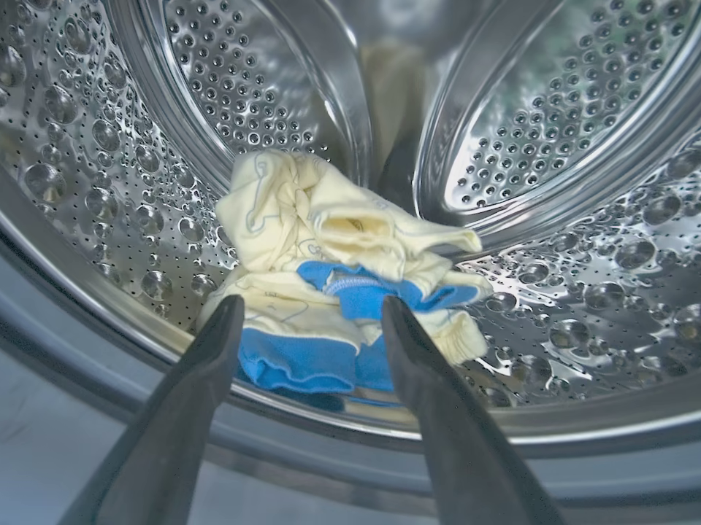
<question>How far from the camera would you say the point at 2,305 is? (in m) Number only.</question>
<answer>0.103</answer>
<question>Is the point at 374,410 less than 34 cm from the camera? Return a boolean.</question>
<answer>True</answer>
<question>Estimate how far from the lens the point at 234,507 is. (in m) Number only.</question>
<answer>0.127</answer>
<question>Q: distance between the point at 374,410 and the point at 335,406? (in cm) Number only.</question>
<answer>1.9</answer>
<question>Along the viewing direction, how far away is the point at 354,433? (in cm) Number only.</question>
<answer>16.0</answer>
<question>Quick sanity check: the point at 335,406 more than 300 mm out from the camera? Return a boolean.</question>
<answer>False</answer>
